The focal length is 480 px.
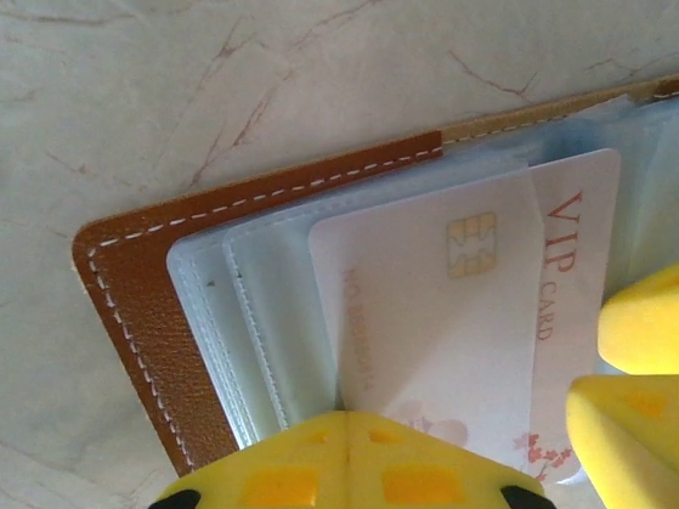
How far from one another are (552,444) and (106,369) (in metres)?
0.099

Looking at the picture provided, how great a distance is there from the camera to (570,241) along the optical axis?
0.289 feet

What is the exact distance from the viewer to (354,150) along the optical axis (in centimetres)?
7.7

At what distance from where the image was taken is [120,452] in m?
0.089

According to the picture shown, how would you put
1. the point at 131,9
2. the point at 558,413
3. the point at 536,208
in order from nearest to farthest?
the point at 131,9, the point at 536,208, the point at 558,413

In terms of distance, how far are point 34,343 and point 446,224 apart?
0.068 meters

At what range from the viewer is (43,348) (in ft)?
0.247

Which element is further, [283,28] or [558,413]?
[558,413]

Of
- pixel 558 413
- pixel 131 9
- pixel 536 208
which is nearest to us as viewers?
pixel 131 9

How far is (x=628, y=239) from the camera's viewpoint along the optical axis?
9.7 cm

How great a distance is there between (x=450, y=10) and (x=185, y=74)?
0.133 feet

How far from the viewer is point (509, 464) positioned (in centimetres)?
11.1

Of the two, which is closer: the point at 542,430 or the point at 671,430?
the point at 671,430

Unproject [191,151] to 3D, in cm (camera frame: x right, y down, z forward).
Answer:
(-2.1, -1.5, 6.9)

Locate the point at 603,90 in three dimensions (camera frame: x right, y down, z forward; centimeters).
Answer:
(4.8, -3.0, 8.7)

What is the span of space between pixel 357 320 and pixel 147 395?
0.039 metres

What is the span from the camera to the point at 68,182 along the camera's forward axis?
66mm

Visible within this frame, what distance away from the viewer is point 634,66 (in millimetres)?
87

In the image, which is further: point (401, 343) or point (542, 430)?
point (542, 430)

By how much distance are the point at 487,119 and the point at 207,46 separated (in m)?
0.047

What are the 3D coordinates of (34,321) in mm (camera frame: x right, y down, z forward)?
(-47, 10, 73)

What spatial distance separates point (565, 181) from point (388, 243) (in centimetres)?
3.4

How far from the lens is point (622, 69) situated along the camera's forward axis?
0.282 feet
